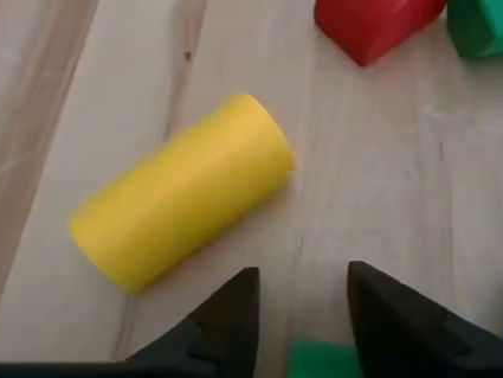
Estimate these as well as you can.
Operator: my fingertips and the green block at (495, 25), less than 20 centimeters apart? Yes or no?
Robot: Yes.
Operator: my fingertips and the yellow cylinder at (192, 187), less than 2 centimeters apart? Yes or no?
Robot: No.
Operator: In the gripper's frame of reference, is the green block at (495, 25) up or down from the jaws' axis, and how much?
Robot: 6.7 centimeters up.
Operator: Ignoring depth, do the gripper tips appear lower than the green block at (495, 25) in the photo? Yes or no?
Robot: Yes.
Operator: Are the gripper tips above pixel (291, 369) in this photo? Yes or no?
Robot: Yes.
